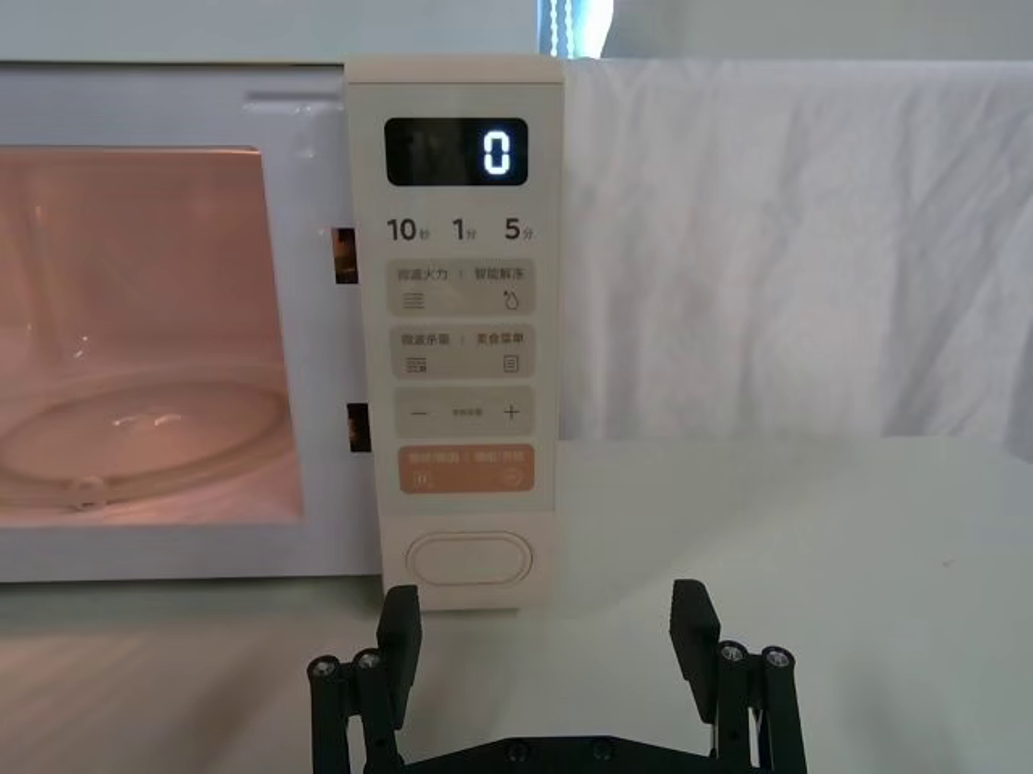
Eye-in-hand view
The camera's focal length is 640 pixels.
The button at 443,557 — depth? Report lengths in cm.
Close to 29.2 centimetres.
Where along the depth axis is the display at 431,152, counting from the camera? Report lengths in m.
Maybe 0.234 metres.
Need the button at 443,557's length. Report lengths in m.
Best guess, 0.057 metres.
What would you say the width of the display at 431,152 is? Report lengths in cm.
Around 2.3 centimetres across.
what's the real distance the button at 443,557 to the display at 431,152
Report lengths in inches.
They're about 6.9 inches apart.
